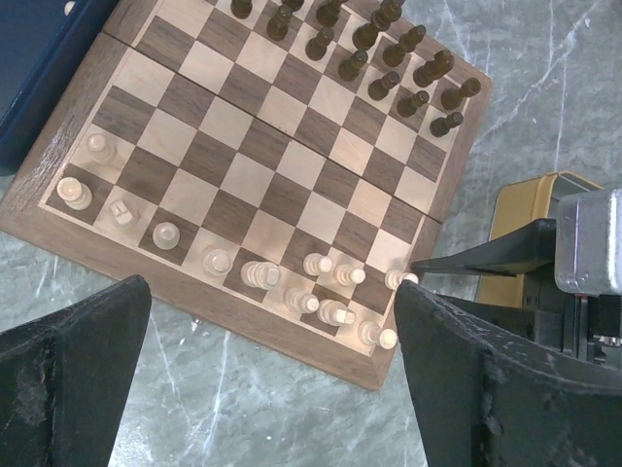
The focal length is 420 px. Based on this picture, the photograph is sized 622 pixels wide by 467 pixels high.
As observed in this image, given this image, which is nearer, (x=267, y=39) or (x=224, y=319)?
(x=224, y=319)

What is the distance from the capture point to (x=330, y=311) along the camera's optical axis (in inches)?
11.29

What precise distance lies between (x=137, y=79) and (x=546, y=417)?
0.291m

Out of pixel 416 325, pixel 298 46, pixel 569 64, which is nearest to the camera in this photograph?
pixel 416 325

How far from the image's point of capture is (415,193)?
0.342 meters

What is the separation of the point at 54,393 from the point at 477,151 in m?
0.394

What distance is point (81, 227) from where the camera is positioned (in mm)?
257

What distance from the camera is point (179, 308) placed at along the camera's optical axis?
27.5 cm

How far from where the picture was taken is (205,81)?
29.0 centimetres

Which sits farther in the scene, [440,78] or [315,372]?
[440,78]

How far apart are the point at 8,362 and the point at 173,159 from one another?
223 mm

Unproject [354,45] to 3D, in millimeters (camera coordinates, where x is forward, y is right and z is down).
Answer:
(335, 34, -149)

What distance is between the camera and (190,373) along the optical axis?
29.6 centimetres

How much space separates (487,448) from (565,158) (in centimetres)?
43.7

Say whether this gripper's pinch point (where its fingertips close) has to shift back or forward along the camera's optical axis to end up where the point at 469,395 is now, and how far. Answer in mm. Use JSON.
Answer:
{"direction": "back", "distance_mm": 59}

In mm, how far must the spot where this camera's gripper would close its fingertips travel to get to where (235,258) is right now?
146

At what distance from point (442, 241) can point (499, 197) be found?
7.6 cm

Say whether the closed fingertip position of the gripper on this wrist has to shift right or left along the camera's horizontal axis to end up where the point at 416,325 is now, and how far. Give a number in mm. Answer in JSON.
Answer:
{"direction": "right", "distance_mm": 45}

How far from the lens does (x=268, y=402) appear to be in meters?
0.314

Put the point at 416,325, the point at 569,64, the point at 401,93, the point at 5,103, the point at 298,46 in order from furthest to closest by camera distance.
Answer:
the point at 569,64 > the point at 401,93 > the point at 298,46 > the point at 5,103 > the point at 416,325

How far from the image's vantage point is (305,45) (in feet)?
1.050

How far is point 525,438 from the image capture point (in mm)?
69

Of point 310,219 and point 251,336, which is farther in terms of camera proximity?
point 310,219

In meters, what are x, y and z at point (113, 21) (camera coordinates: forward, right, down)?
(0.272, -0.132, -0.141)

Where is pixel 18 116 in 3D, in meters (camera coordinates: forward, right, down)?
(0.225, -0.164, -0.066)

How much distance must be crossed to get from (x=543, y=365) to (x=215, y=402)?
26.9 cm

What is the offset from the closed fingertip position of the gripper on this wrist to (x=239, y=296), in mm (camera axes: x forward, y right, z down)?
(140, -35, 25)
